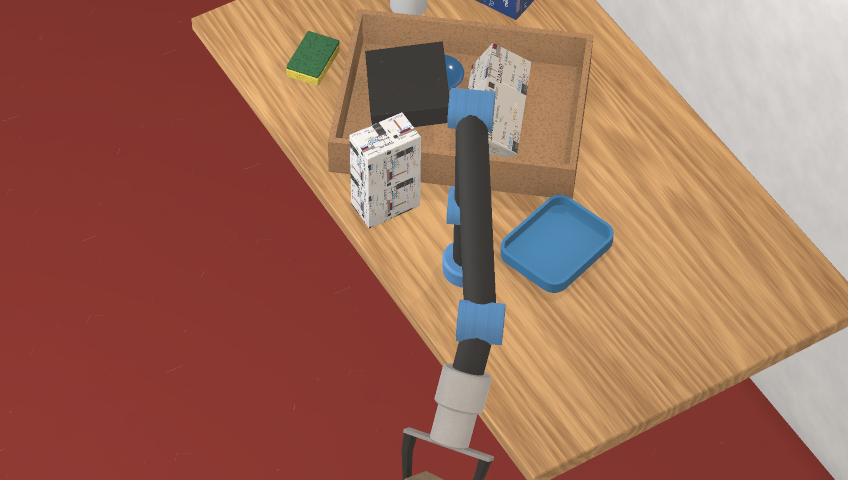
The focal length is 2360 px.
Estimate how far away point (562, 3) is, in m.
4.093
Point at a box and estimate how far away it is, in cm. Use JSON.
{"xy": [385, 170], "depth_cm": 368.7}
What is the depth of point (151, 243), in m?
4.812
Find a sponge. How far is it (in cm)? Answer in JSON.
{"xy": [313, 58], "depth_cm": 397.1}
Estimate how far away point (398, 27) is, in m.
3.983
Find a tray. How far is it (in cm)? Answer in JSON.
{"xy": [556, 243], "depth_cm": 375.7}
